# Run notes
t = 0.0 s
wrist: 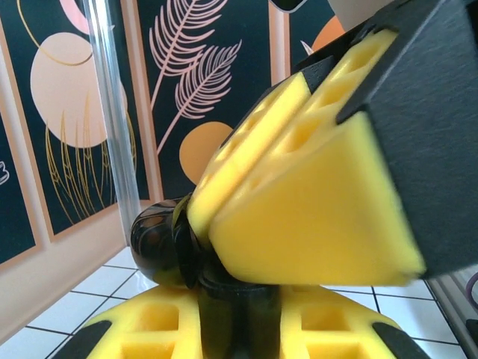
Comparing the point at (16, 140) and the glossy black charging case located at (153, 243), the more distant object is the point at (16, 140).
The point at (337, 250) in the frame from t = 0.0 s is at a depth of 0.053 metres.
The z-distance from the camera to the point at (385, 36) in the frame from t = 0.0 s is 0.065 metres.
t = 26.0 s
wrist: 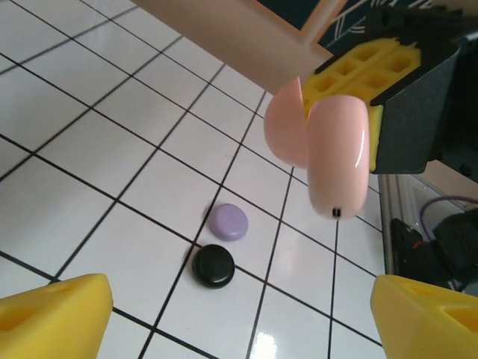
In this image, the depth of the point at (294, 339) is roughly 0.335 metres.
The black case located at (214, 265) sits 0.321 metres from the camera.
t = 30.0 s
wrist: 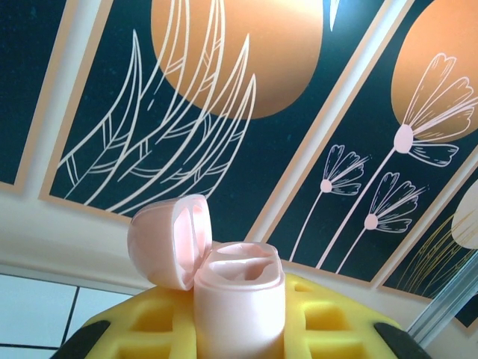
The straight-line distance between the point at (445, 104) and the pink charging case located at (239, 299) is 0.595 metres.
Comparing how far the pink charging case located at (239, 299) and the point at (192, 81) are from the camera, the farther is the point at (192, 81).
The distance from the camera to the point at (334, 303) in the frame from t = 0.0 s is 0.069 metres.
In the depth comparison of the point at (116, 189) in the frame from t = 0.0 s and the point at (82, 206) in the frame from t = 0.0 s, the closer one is the point at (82, 206) in the frame from t = 0.0 s.
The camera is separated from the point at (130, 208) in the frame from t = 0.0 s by 0.822 metres.
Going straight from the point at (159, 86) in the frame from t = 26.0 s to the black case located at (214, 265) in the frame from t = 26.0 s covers 0.302 metres.
